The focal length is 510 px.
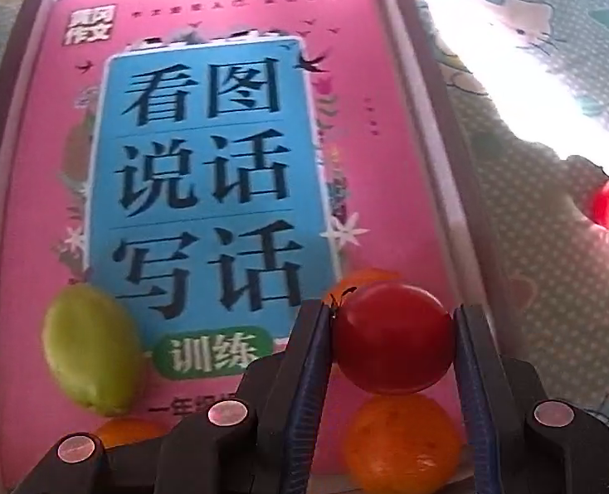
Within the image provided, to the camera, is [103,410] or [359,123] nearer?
[103,410]

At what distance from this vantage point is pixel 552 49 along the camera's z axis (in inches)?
11.35

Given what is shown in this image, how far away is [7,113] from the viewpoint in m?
0.235

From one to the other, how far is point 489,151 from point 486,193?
1.05 inches

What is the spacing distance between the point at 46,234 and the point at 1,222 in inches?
1.10

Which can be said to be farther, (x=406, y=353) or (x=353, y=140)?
(x=353, y=140)

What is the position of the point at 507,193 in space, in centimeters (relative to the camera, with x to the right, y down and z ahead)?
(10.2, -2.6, 24.4)

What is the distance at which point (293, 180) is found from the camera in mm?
237

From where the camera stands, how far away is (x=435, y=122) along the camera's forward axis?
0.764ft

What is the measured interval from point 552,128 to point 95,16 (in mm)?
284

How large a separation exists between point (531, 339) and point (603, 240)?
7.2 cm

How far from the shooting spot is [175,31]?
0.273 metres

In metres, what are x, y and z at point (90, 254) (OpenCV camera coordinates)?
(-0.099, 0.006, 0.222)

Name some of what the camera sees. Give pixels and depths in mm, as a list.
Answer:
- green fruit (93, 349): 171 mm
- red tomato (393, 336): 114 mm

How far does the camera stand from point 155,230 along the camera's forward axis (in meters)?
0.226

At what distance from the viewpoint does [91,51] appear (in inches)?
10.50

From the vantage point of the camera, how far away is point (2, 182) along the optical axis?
8.99 inches
